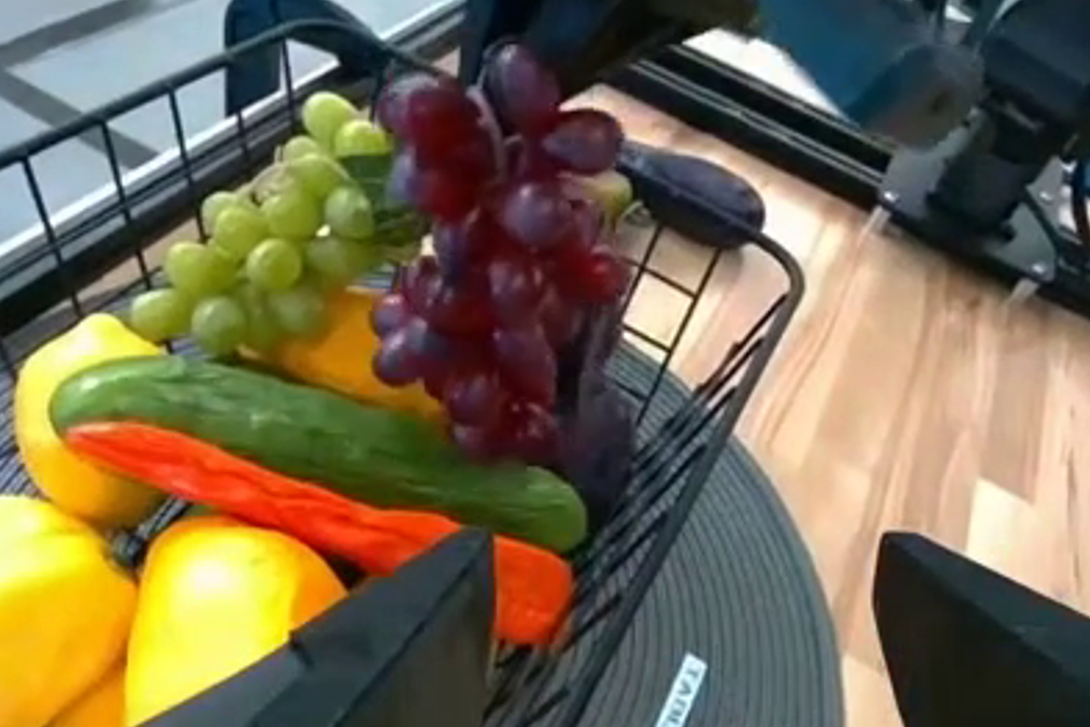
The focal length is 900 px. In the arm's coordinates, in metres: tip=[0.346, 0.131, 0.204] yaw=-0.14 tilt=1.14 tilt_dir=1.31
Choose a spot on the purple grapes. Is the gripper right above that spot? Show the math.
Purple grapes: at (500, 242)
Going straight down, the gripper lands: below the picture
Gap right in the picture ≈ -0.029 m
Gap up in the picture ≈ 0.153 m
Picture right, in the arm's axes = (cos(yaw), sin(yaw)) = (cos(-0.14), sin(-0.14)) = (0.990, -0.140)
Picture up, in the arm's axes = (-sin(yaw), cos(yaw)) = (0.140, 0.990)
Move = gap right * picture right + gap up * picture up = -0.029 * (0.990, -0.140) + 0.153 * (0.140, 0.990) = (-0.007, 0.156) m
Goal = tip + move = (0.346, 0.131) + (-0.007, 0.156) = (0.339, 0.287) m
Distance to move = sqrt((-0.007)^2 + 0.156^2) = 0.156 m
Lined up (within 0.02 m)? 0.156 >= 0.02, so no
